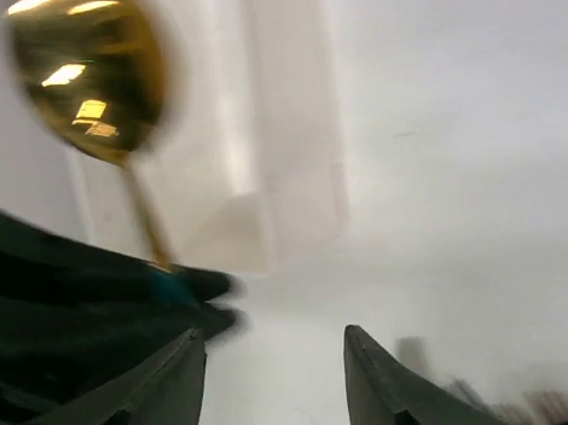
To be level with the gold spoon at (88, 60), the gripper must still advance 11.5 cm.
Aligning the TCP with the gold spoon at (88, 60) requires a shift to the left.
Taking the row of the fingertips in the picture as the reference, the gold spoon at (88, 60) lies above it.
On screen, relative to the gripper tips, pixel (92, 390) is lower.
